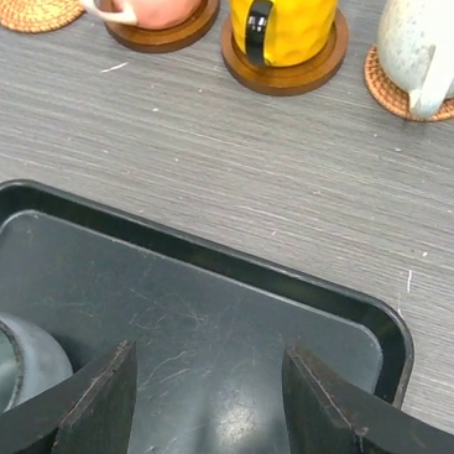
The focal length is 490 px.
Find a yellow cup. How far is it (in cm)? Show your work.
Pixel: (280, 29)
Edge pixels: (233, 29), (329, 29)
Span in pixels = 329 - 233 = 96 px
Real span ~ 7.6 cm
Distance from the camera = focal length * real span / span in pixels = 490 * 7.6 / 96 = 38.8 cm
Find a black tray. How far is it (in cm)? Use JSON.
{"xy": [102, 276], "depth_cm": 37.2}
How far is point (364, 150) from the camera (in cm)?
39.0
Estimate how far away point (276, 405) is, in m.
0.335
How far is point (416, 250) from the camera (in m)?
0.362
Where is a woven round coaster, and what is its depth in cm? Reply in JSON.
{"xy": [21, 16], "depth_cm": 45.1}
